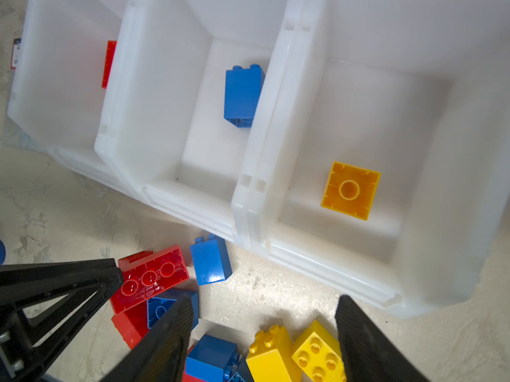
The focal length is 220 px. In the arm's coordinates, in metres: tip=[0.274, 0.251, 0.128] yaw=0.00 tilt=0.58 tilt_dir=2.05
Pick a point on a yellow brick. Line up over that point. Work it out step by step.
Yellow brick: at (271, 365)
Spot straight below the gripper: (290, 262)
Gap right in the picture ≈ -0.018 m
Gap up in the picture ≈ -0.083 m
Picture right, in the arm's axes = (cos(yaw), sin(yaw)) = (cos(0.00), sin(0.00)) = (1.000, 0.000)
Picture up, in the arm's axes = (-sin(yaw), cos(yaw)) = (0.000, 1.000)
Move = gap right * picture right + gap up * picture up = -0.018 * (1.000, 0.000) + (-0.083) * (0.000, 1.000) = (-0.018, -0.083) m
New position = tip + move = (0.274, 0.251) + (-0.018, -0.083) = (0.256, 0.168) m
Distance to move = sqrt((-0.018)^2 + (-0.083)^2) = 0.085 m
Already lined up (within 0.02 m)? 0.085 >= 0.02, so no
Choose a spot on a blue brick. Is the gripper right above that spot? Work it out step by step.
Blue brick: at (209, 252)
Spot straight below the gripper: (290, 262)
Gap right in the picture ≈ -0.083 m
Gap up in the picture ≈ -0.004 m
Picture right, in the arm's axes = (cos(yaw), sin(yaw)) = (cos(0.00), sin(0.00)) = (1.000, 0.000)
Picture up, in the arm's axes = (-sin(yaw), cos(yaw)) = (0.000, 1.000)
Move = gap right * picture right + gap up * picture up = -0.083 * (1.000, 0.000) + (-0.004) * (0.000, 1.000) = (-0.083, -0.004) m
New position = tip + move = (0.274, 0.251) + (-0.083, -0.004) = (0.191, 0.247) m
Distance to move = sqrt((-0.083)^2 + (-0.004)^2) = 0.083 m
Lined up (within 0.02 m)? 0.083 >= 0.02, so no
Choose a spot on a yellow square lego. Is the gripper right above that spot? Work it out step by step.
Yellow square lego: at (352, 185)
Spot straight below the gripper: (290, 262)
Gap right in the picture ≈ 0.044 m
Gap up in the picture ≈ 0.055 m
Picture right, in the arm's axes = (cos(yaw), sin(yaw)) = (cos(0.00), sin(0.00)) = (1.000, 0.000)
Picture up, in the arm's axes = (-sin(yaw), cos(yaw)) = (0.000, 1.000)
Move = gap right * picture right + gap up * picture up = 0.044 * (1.000, 0.000) + 0.055 * (0.000, 1.000) = (0.044, 0.055) m
New position = tip + move = (0.274, 0.251) + (0.044, 0.055) = (0.318, 0.306) m
Distance to move = sqrt(0.044^2 + 0.055^2) = 0.070 m
Lined up (within 0.02 m)? 0.070 >= 0.02, so no
